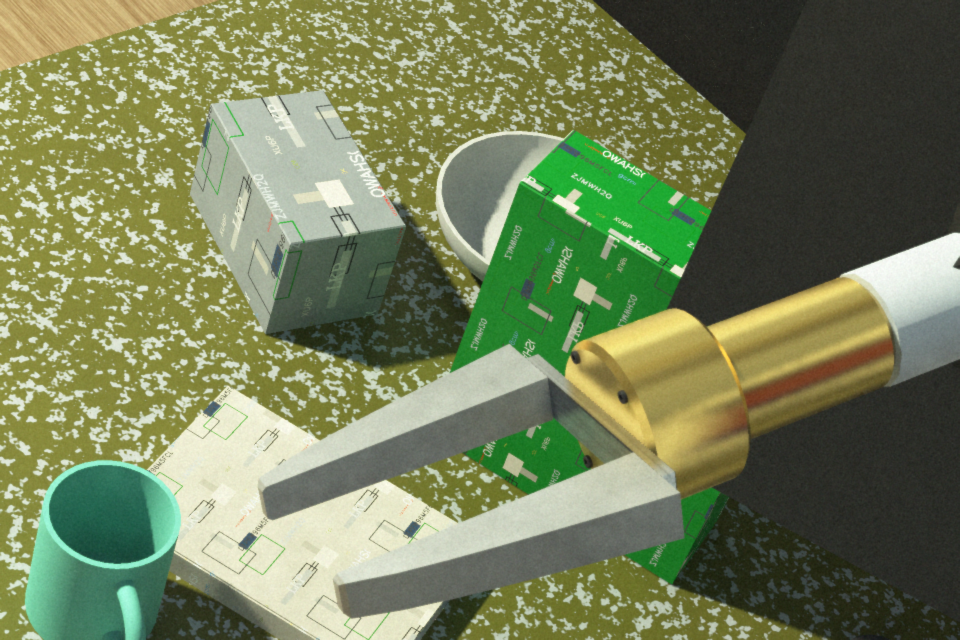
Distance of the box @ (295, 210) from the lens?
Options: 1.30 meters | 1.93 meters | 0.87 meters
1.30 meters
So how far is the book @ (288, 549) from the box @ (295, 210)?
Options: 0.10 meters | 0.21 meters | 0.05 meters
0.21 meters
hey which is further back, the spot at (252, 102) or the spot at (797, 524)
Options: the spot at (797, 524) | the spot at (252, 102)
the spot at (252, 102)
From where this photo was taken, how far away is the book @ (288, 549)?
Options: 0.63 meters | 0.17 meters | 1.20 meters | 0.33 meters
1.20 meters
